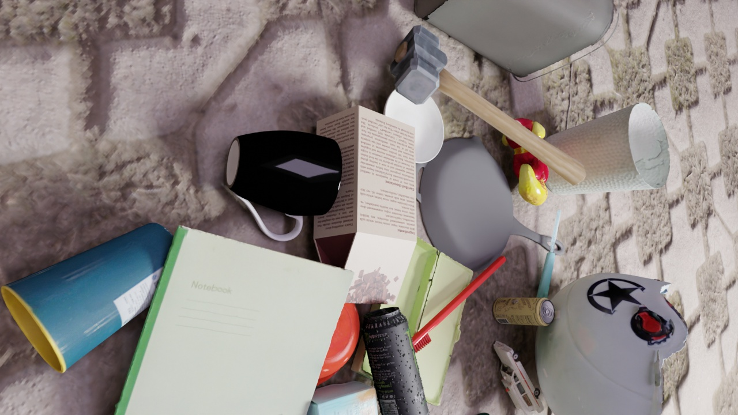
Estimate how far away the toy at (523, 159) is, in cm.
81.6
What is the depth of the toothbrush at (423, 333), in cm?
68.9
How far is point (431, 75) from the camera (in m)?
0.69
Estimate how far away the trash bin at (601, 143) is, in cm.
85.8
